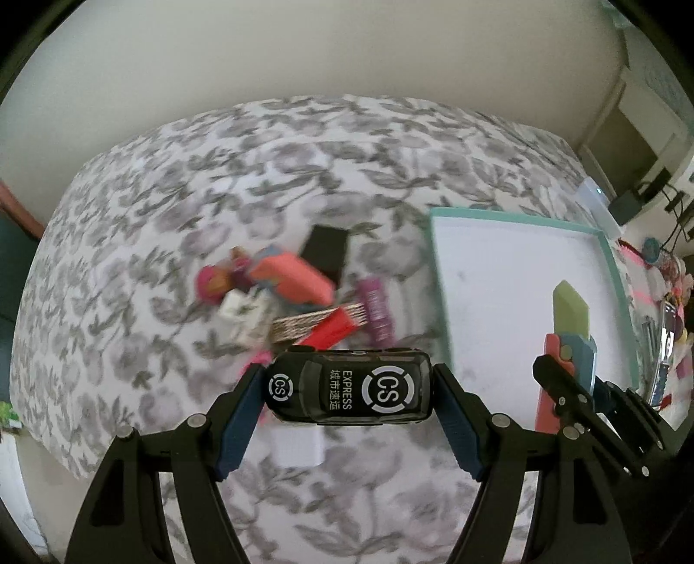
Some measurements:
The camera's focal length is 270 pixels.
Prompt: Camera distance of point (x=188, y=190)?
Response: 0.310 meters

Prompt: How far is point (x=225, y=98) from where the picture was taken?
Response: 0.384 meters

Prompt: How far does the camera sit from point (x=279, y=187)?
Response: 0.301 meters

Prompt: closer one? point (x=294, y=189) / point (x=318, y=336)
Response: point (x=318, y=336)

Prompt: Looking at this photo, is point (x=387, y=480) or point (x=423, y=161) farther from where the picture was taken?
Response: point (x=423, y=161)

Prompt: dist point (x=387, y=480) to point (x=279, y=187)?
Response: 0.341 meters

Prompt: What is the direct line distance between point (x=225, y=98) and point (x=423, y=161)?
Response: 0.418 meters

